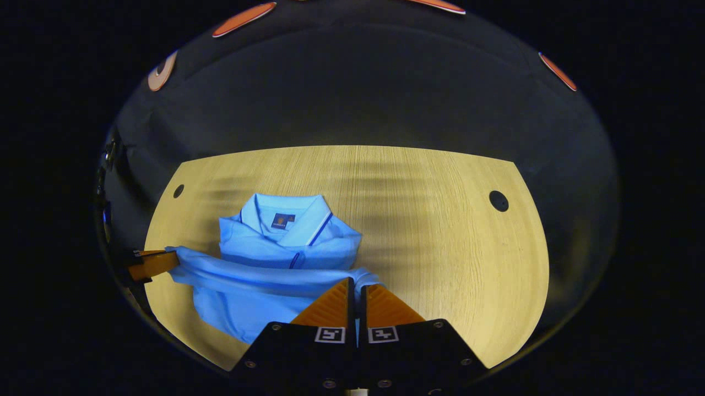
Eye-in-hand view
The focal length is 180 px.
Of the point at (422,183) and the shirt at (286,236), the one with the larger depth is the point at (422,183).
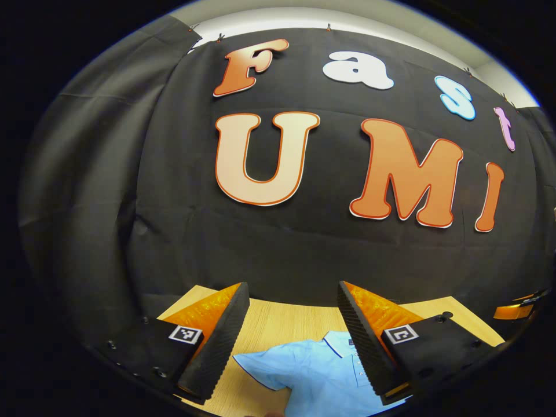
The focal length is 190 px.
Of the point at (251,343) and the point at (196,160), the one with the larger depth is the point at (196,160).
